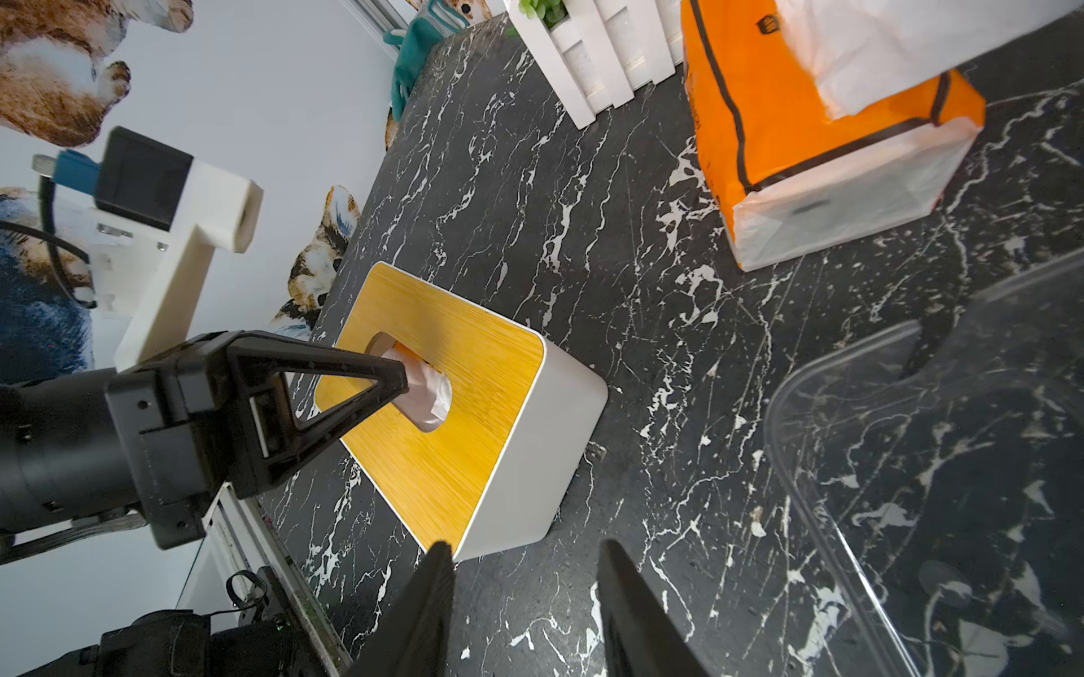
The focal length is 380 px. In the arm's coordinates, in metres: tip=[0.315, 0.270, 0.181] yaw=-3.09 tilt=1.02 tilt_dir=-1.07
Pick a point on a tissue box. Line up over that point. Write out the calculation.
Tissue box: at (470, 445)
Going straight down, the gripper lands at: (691, 539)
Gap right in the picture ≈ -0.088 m
Gap up in the picture ≈ 0.044 m
Picture right, in the arm's axes = (cos(yaw), sin(yaw)) = (cos(-3.09), sin(-3.09)) = (-0.999, -0.052)
Picture up, in the arm's axes = (-sin(yaw), cos(yaw)) = (0.052, -0.999)
Move = gap right × picture right + gap up × picture up = -0.088 × (-0.999, -0.052) + 0.044 × (0.052, -0.999) = (0.090, -0.039) m
Goal = tip + move = (0.315, 0.270) + (0.090, -0.039) = (0.405, 0.231) m
Length of the move = √(0.090² + (-0.039)²) = 0.098 m
Lined up to begin with (within 0.02 m)? 0.098 ≥ 0.02, so no
